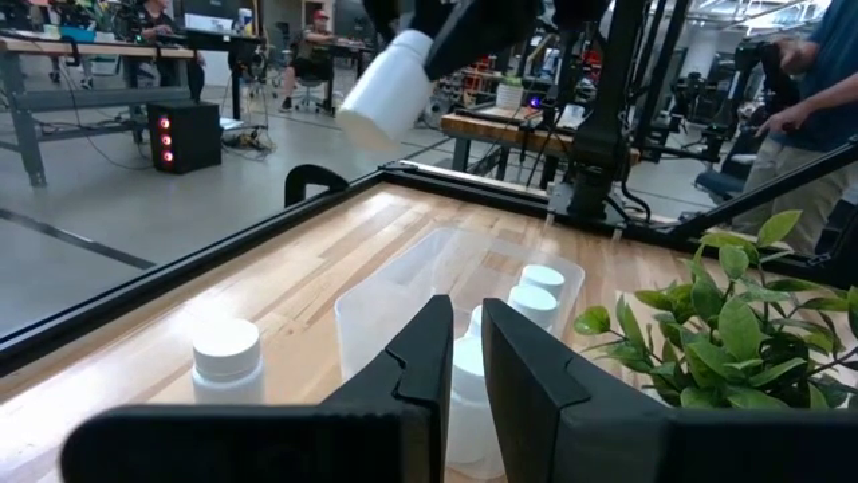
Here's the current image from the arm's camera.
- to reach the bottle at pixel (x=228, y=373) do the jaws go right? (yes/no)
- No
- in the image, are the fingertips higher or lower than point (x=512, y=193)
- In the image, the fingertips appear lower than point (x=512, y=193).
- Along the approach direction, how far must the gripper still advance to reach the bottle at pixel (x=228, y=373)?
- I'd say 10.5 centimeters.
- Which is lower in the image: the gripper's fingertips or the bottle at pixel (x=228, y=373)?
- In the image, the bottle at pixel (x=228, y=373) appears lower than the gripper's fingertips.
